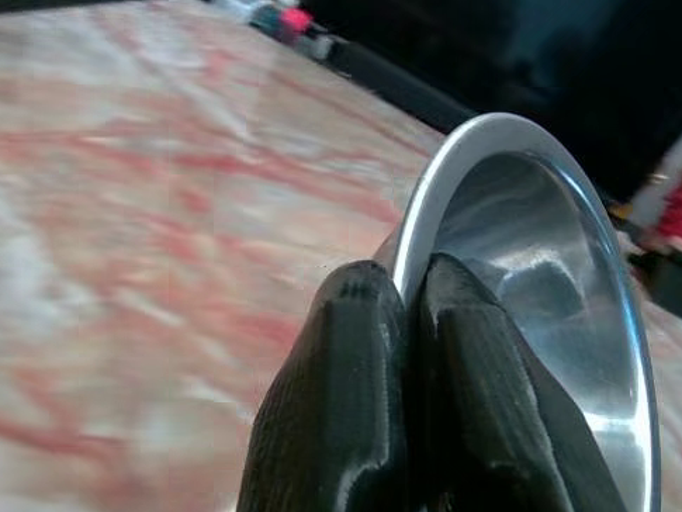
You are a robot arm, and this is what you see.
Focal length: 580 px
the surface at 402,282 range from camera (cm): 9
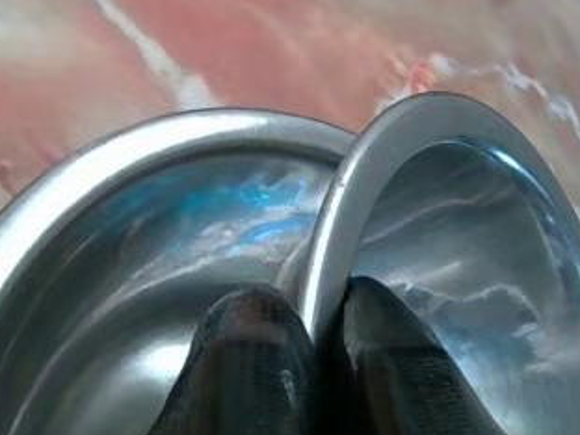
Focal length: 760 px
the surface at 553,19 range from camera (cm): 41
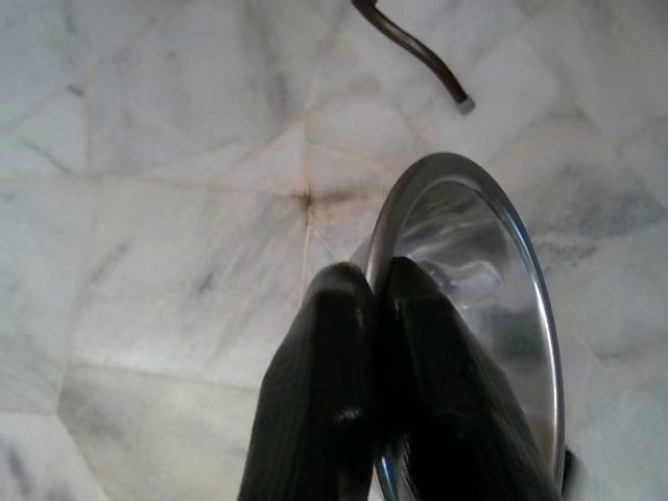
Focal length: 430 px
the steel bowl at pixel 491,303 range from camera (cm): 18
